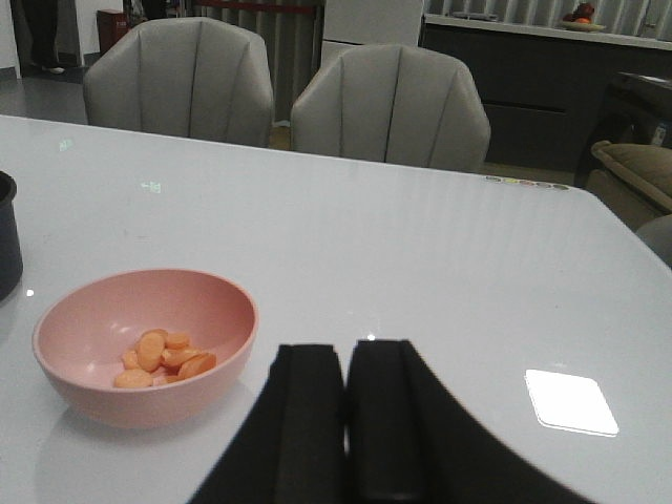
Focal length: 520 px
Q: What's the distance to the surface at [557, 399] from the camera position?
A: About 39.3 cm
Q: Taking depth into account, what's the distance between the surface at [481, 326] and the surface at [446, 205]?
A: About 30.4 cm
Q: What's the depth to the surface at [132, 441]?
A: About 31.9 cm
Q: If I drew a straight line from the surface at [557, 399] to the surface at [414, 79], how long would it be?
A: About 102.4 cm
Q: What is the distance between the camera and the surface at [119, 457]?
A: About 30.7 cm
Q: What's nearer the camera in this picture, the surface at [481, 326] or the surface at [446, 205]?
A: The surface at [481, 326]
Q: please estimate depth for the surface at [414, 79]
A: About 127.7 cm
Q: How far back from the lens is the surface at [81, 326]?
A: About 34.8 cm
